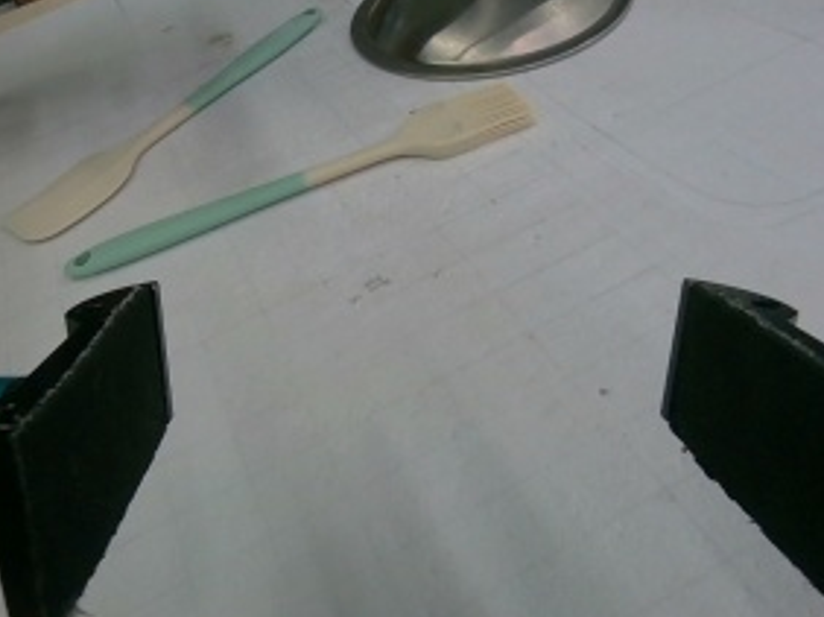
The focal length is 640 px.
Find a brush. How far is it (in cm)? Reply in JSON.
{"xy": [457, 124], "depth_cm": 26.4}
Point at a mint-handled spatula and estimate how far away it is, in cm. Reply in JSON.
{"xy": [77, 194], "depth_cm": 30.5}
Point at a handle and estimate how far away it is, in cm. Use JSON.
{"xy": [284, 36], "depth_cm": 36.6}
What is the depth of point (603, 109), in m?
0.261
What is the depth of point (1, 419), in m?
0.064
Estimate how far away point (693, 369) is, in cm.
9.2
